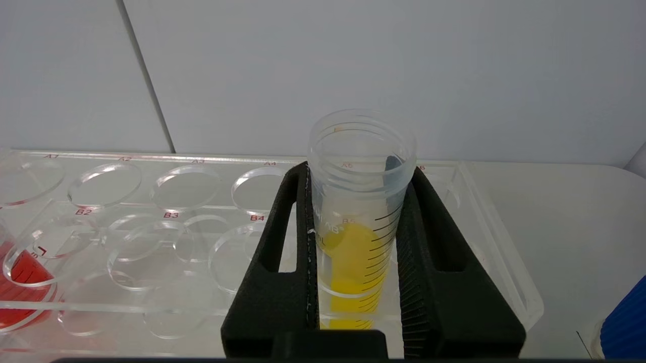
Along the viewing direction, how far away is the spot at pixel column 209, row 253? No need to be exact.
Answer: The depth is 20 centimeters.
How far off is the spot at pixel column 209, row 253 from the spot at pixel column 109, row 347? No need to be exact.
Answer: Approximately 6 centimeters.
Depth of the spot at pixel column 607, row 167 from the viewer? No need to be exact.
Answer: It's roughly 28 centimeters from the lens.
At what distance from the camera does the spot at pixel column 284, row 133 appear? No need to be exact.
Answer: The camera is 27 centimeters from the spot at pixel column 284, row 133.
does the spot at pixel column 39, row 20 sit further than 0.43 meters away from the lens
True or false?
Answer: false
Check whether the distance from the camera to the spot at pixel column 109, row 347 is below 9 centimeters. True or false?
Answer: false
